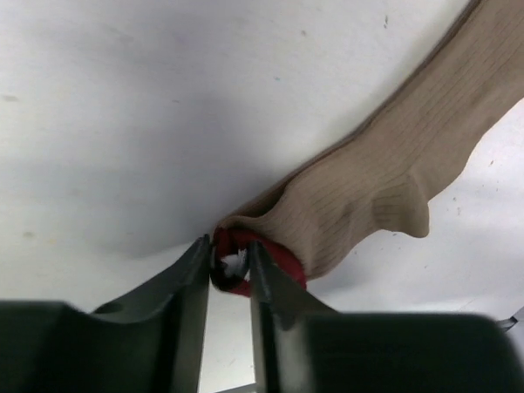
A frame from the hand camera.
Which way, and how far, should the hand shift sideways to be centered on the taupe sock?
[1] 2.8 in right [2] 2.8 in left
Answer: [1] 2.8 in right
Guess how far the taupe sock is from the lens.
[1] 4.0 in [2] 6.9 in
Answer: [2] 6.9 in
